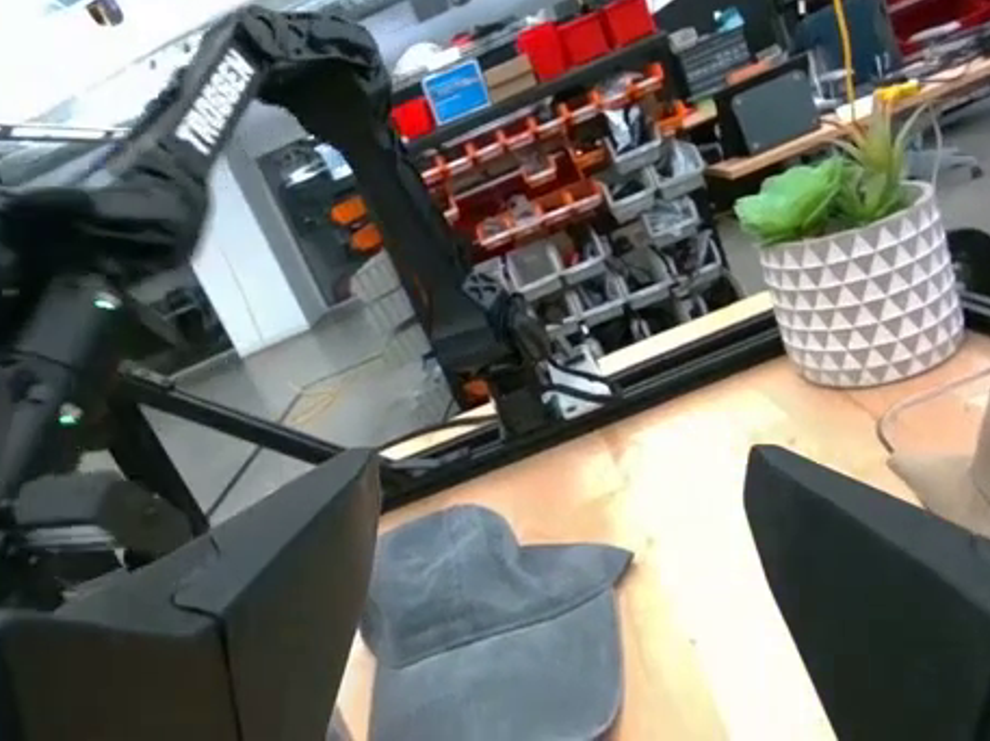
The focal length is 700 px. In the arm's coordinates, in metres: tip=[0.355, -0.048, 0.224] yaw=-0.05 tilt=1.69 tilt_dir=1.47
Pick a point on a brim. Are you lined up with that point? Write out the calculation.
Brim: pixel (523, 685)
Spot straight below the gripper: below the image
Error right in the image ≈ -0.072 m
Error up in the image ≈ 0.198 m
Image right, in the arm's axes = (cos(yaw), sin(yaw)) = (cos(-0.05), sin(-0.05)) = (0.999, -0.050)
Image up, in the arm's axes = (-sin(yaw), cos(yaw)) = (0.050, 0.999)
Move = error right * image right + error up * image up = -0.072 * (0.999, -0.050) + 0.198 * (0.050, 0.999) = (-0.062, 0.201) m
Goal = tip + move = (0.355, -0.048) + (-0.062, 0.201) = (0.293, 0.153) m
Length of the move = sqrt((-0.062)^2 + 0.201^2) = 0.210 m
Lined up (within 0.02 m)? 0.210 >= 0.02, so no
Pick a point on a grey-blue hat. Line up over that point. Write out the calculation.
Grey-blue hat: pixel (490, 618)
Spot straight below the gripper: below the image
Error right in the image ≈ -0.084 m
Error up in the image ≈ 0.242 m
Image right, in the arm's axes = (cos(yaw), sin(yaw)) = (cos(-0.05), sin(-0.05)) = (0.999, -0.050)
Image up, in the arm's axes = (-sin(yaw), cos(yaw)) = (0.050, 0.999)
Move = error right * image right + error up * image up = -0.084 * (0.999, -0.050) + 0.242 * (0.050, 0.999) = (-0.072, 0.246) m
Goal = tip + move = (0.355, -0.048) + (-0.072, 0.246) = (0.283, 0.198) m
Length of the move = sqrt((-0.072)^2 + 0.246^2) = 0.256 m
Lined up before moving (within 0.02 m)? 0.256 >= 0.02, so no
